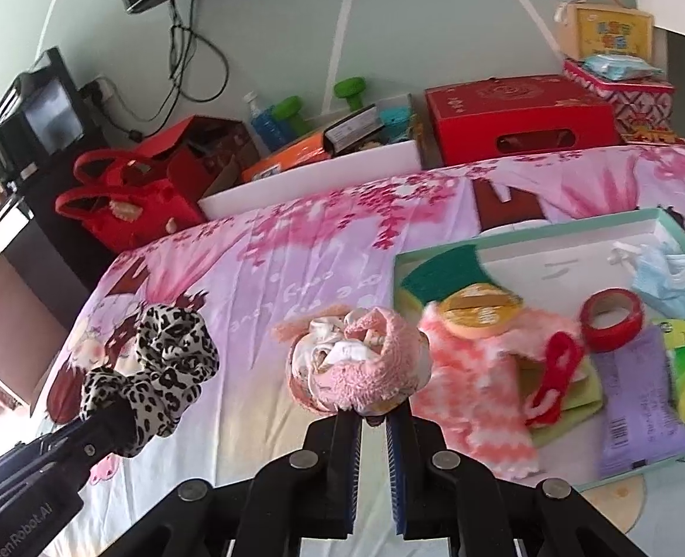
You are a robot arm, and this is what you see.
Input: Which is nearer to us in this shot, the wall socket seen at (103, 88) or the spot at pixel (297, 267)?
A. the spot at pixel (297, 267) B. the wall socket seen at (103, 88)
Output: A. the spot at pixel (297, 267)
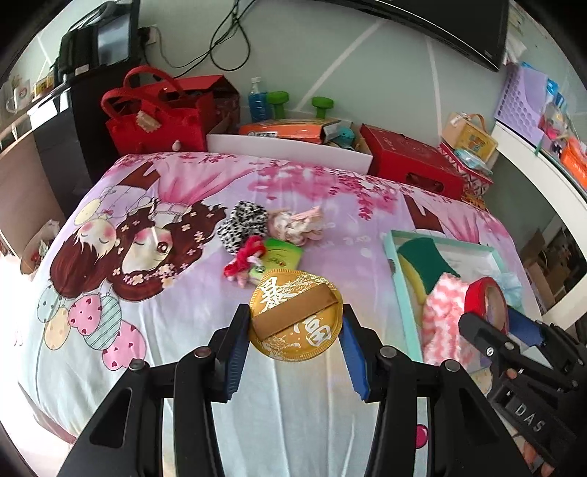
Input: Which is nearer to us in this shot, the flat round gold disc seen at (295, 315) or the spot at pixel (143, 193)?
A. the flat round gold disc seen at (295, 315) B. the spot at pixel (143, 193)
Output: A. the flat round gold disc seen at (295, 315)
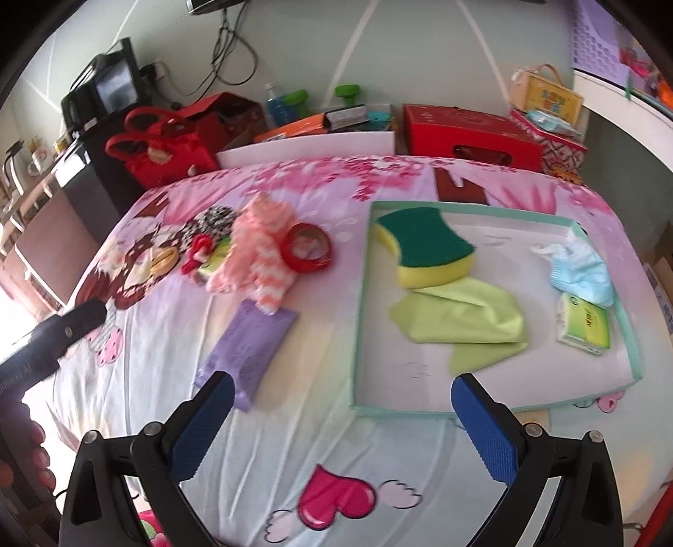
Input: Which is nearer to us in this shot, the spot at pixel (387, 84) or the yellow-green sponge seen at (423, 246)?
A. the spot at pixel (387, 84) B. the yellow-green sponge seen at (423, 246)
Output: B. the yellow-green sponge seen at (423, 246)
